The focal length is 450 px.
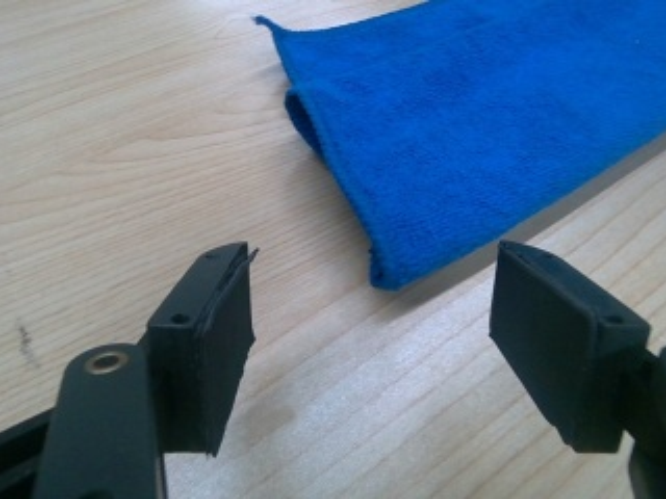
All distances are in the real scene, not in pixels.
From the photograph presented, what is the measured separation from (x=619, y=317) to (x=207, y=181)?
0.452ft

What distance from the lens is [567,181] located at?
16.4cm

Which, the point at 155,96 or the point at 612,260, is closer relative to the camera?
the point at 612,260

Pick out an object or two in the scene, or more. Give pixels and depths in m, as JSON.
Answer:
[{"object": "cloth", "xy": [529, 115], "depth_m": 0.184}]

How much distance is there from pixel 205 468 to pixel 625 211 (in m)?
0.165

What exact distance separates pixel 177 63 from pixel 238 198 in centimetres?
9.1

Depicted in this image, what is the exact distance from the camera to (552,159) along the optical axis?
16.9 cm

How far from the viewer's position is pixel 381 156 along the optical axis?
0.548 feet

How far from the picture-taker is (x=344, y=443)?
118mm

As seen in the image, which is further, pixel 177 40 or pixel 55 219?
pixel 177 40

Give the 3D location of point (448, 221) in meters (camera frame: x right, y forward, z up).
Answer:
(0.036, 0.143, 0.009)

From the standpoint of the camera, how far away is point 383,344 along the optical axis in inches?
5.28

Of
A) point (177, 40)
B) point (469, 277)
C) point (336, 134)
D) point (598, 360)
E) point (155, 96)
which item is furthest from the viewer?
point (177, 40)

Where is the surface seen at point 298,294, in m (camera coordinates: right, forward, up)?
(-0.011, 0.142, -0.014)

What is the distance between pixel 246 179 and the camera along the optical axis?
0.554 ft

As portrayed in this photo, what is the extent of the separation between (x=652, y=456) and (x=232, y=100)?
18.3 cm

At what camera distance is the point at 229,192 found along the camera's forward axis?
16.5cm

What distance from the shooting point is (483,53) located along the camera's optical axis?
0.205m
